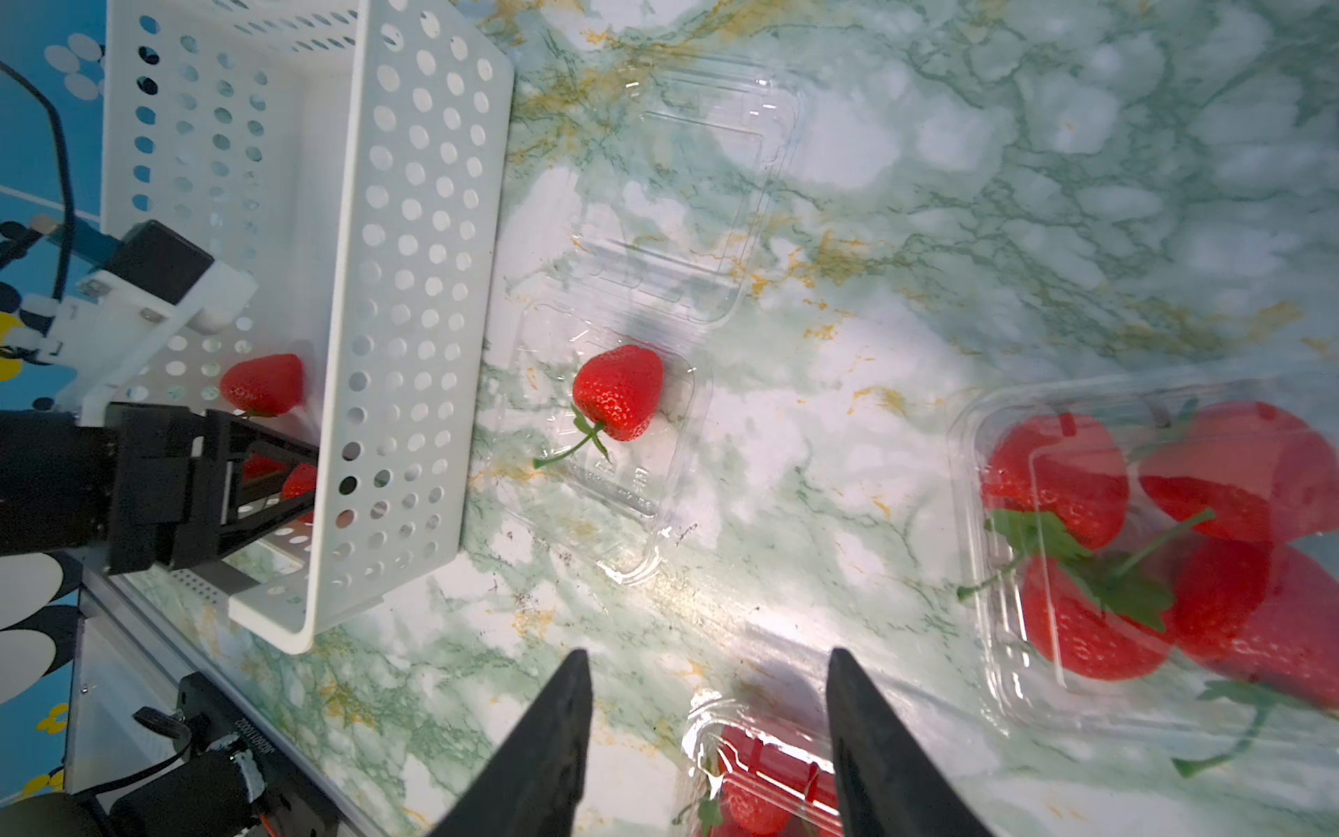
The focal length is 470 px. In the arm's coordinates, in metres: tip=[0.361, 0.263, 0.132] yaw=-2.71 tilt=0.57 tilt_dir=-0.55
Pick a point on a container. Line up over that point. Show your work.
Container: pixel (1151, 455)
Where the gripper would land: (789, 532)
Offset right in the image ~ 0.116 m
Offset up in the image ~ 0.038 m
Image right, in the arm's axes = (cos(yaw), sin(yaw)) = (cos(-2.71), sin(-2.71)) = (-0.908, -0.418)
Image up, in the arm's axes = (-sin(yaw), cos(yaw)) = (0.418, -0.908)
Move = offset right * image right + offset up * image up = 0.116 * (-0.908, -0.418) + 0.038 * (0.418, -0.908) = (-0.089, -0.083) m
Target = tip + move = (0.361, 0.263) + (-0.089, -0.083) = (0.272, 0.180) m
Distance to move = sqrt((-0.089)**2 + (-0.083)**2) = 0.122 m
Lined up already (within 0.02 m)? 0.122 >= 0.02, so no
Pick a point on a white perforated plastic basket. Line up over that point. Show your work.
White perforated plastic basket: pixel (309, 141)
Where the gripper would land: (789, 532)
Offset right in the image ~ -0.332 m
Offset up in the image ~ 0.223 m
Image right, in the arm's axes = (cos(yaw), sin(yaw)) = (cos(-2.71), sin(-2.71)) = (-0.908, -0.418)
Image up, in the arm's axes = (-sin(yaw), cos(yaw)) = (0.418, -0.908)
Move = offset right * image right + offset up * image up = -0.332 * (-0.908, -0.418) + 0.223 * (0.418, -0.908) = (0.395, -0.064) m
Target = tip + move = (0.361, 0.263) + (0.395, -0.064) = (0.756, 0.199) m
Distance to move = sqrt(0.395**2 + (-0.064)**2) = 0.400 m
Lined up already (within 0.02 m)? 0.400 >= 0.02, so no
